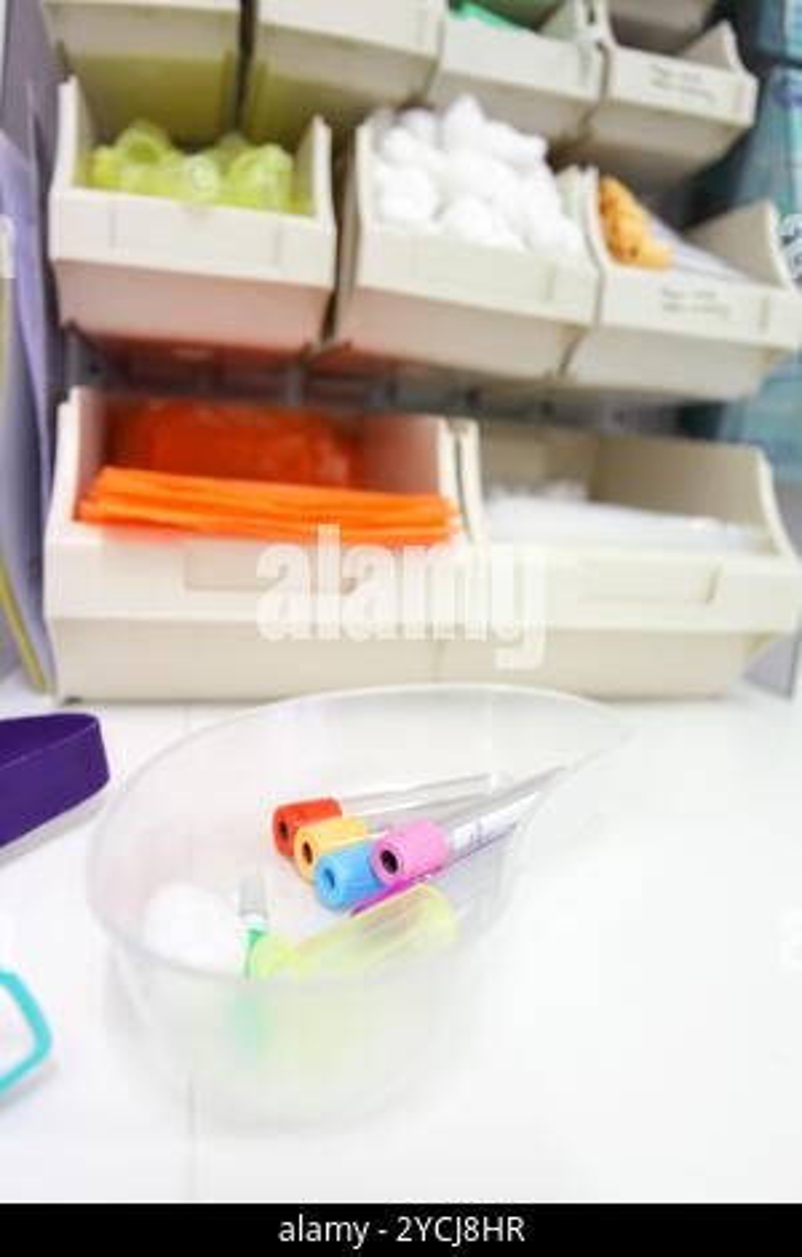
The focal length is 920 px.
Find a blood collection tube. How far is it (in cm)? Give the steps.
Position in the image: (372, 806)
Edge pixels: (274, 827), (498, 779)
Size in the image = sqrt((498 - 274)**2 + (827 - 779)**2) = 229 px
Actual size ~ 8.7 cm
Distance from the camera = focal length * actual size / size in the image = 920 * 8.7 / 229 = 35.0 cm
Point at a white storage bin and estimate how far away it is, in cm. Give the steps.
Position in the image: (207, 589)
Edge pixels: (46, 600), (458, 546)
Size in the image = sqrt((458 - 46)**2 + (600 - 546)**2) = 416 px
Actual size ~ 19.0 cm
Distance from the camera = focal length * actual size / size in the image = 920 * 19.0 / 416 = 42.0 cm
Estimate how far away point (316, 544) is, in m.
0.416
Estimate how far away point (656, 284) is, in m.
0.469
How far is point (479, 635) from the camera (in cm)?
45.1
